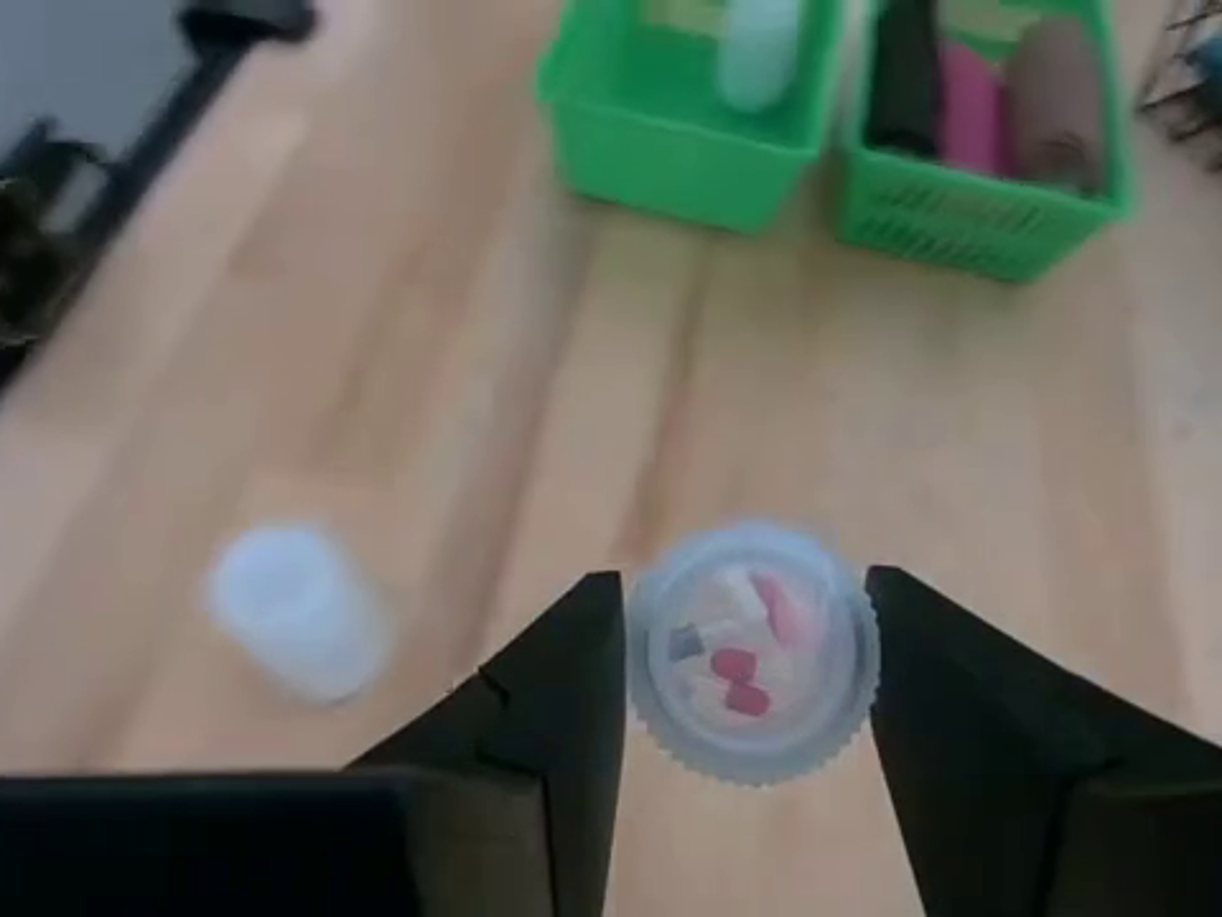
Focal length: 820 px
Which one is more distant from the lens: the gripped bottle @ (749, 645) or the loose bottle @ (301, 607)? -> the loose bottle
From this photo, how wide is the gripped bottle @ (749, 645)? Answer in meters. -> 0.027 meters
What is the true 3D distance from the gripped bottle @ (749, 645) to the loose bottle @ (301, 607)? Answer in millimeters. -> 143 millimeters
